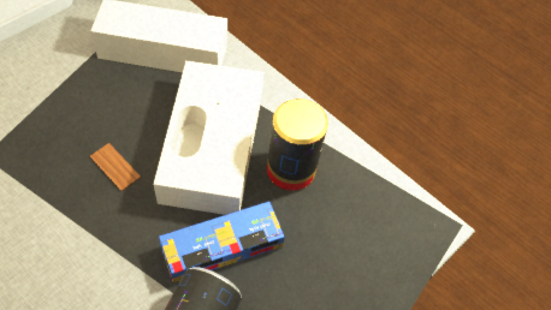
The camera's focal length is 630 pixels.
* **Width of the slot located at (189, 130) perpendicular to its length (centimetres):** 3.9
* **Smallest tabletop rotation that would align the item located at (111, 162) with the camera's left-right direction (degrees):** 47
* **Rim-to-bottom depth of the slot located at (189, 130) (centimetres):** 4.2
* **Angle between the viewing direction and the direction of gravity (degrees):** 32
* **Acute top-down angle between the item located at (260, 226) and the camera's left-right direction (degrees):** 22
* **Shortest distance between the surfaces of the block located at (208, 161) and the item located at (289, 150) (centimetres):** 2.5
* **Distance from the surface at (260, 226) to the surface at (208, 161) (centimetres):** 10.6
